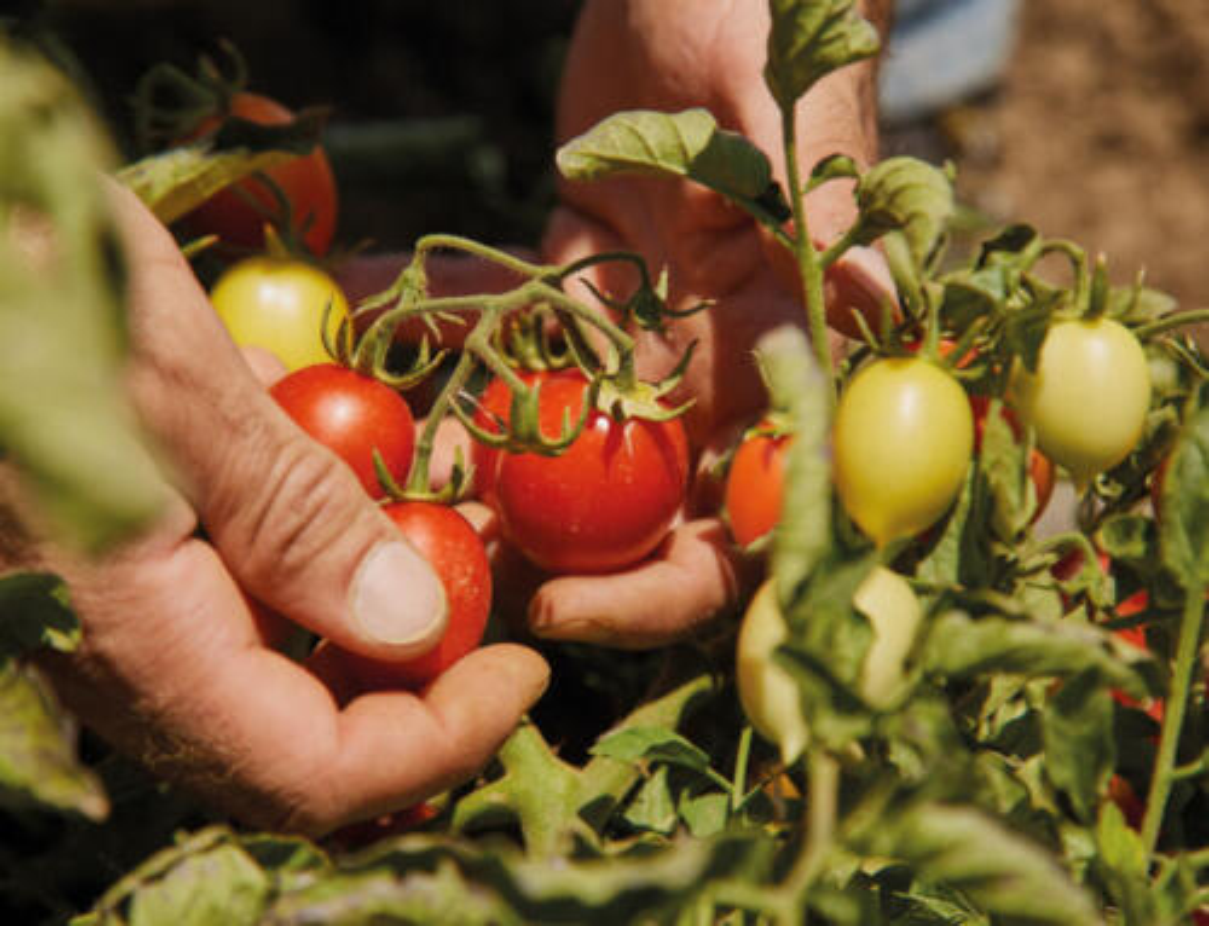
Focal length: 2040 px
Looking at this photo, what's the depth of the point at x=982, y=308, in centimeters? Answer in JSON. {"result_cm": 40.0}
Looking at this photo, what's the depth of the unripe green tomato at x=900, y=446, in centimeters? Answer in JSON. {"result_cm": 38.3}
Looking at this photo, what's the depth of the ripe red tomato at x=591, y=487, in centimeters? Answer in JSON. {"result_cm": 45.7}
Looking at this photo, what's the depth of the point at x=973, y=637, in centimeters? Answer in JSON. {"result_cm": 32.9}
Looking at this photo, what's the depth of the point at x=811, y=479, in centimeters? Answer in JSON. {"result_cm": 32.2}
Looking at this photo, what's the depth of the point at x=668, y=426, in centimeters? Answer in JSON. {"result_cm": 47.8}
